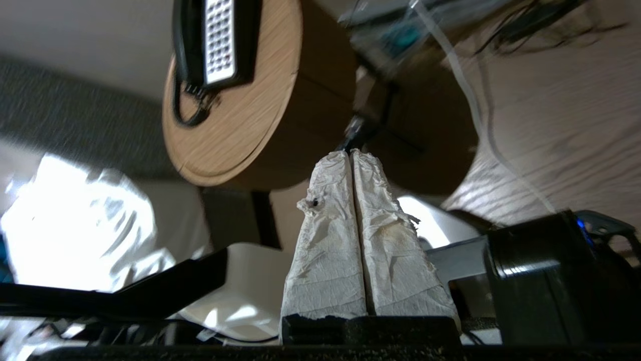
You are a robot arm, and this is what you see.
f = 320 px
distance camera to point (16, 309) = 242 millimetres.
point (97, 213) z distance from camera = 818 millimetres.
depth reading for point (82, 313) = 260 millimetres.
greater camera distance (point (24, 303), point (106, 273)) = Point (106, 273).
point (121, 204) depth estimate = 844 millimetres.
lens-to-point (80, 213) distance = 817 millimetres.
